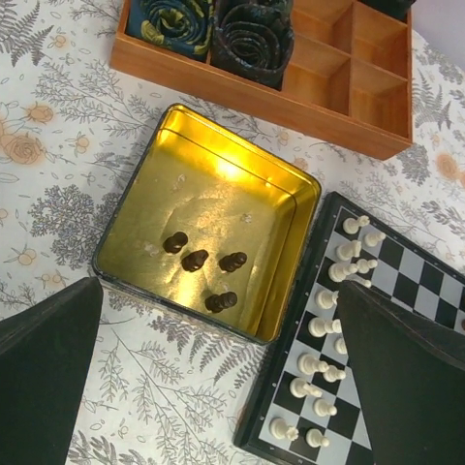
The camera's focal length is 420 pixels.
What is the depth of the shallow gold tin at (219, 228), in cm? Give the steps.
Physical size ≈ 17.7 cm
Endpoints: (129, 184), (297, 267)
Size in pixels = √((297 - 129)² + (267 - 184)²) = 187 px
Distance from the camera = focal length × physical size / size in pixels = 420 × 17.7 / 187 = 39.8 cm
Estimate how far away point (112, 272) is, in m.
0.368
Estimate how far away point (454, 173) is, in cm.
57.0
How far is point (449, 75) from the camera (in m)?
0.616
